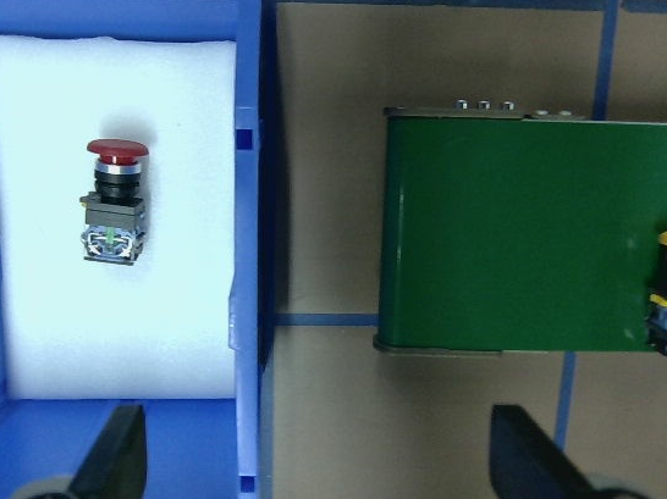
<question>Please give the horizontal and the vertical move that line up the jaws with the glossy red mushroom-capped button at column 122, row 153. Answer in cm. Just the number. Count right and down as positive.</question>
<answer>-11.1, -7.3</answer>
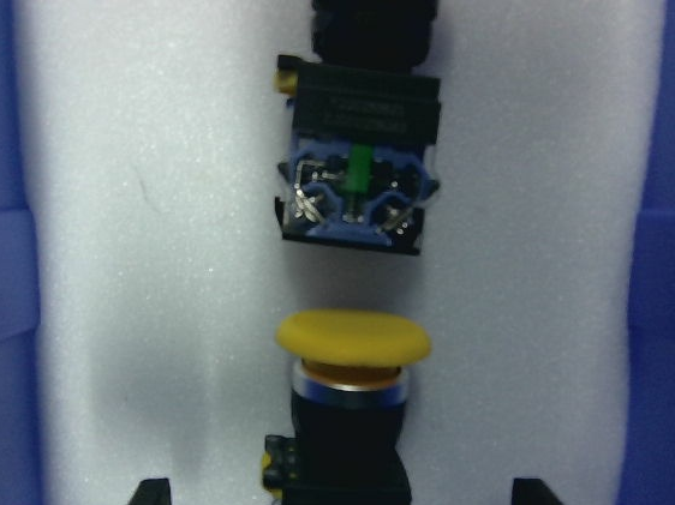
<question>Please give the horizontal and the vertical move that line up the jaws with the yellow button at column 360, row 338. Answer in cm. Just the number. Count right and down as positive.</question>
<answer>0.2, -4.7</answer>
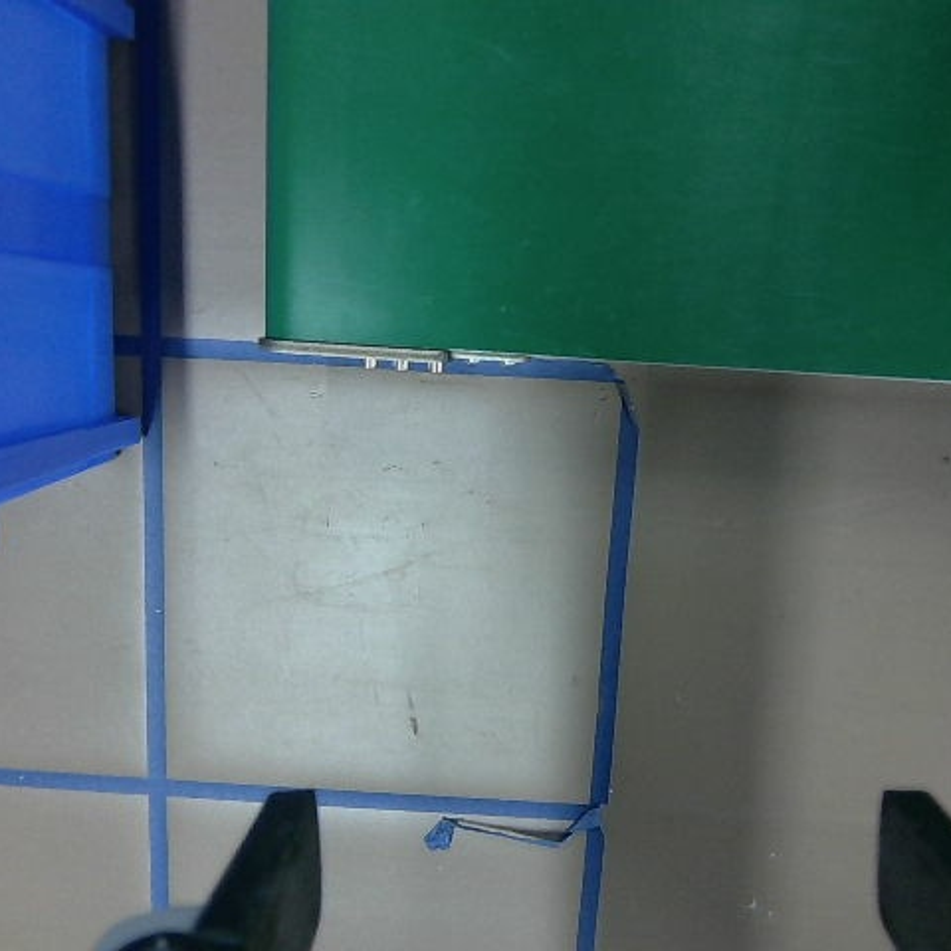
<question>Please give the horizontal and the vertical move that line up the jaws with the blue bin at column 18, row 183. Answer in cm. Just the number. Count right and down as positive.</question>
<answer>-21.7, -15.0</answer>
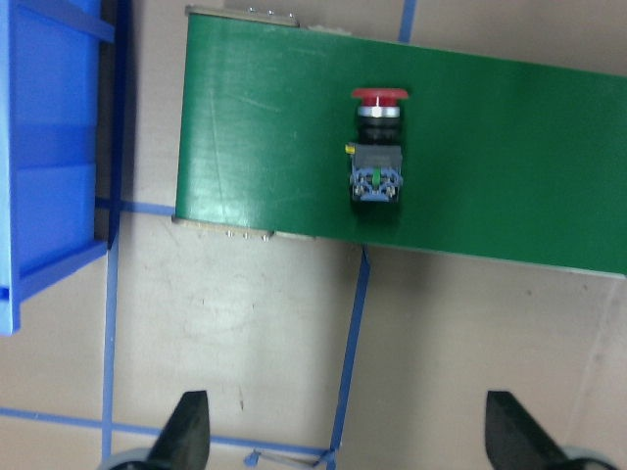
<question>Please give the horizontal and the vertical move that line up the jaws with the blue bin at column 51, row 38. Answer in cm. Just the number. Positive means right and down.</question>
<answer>-19.8, -17.7</answer>
